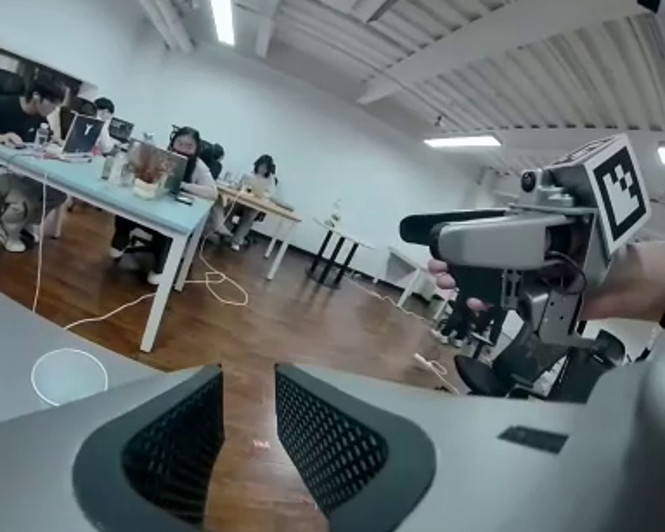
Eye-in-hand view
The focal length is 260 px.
Distance of pixel (336,335) from the lens?
Options: 2.5m | 1.3m
2.5m
How long would a straight line from pixel (66,186) to pixel (406,337) be?
Options: 1.8m | 7.2m | 3.6m
3.6m
Estimate how far from the lens pixel (406,337) is.
Options: 3.4m | 1.6m
3.4m
I need the actual distance from pixel (130,331) to pixel (191,165), not the on-screen one.
Options: 0.6m | 1.1m
1.1m
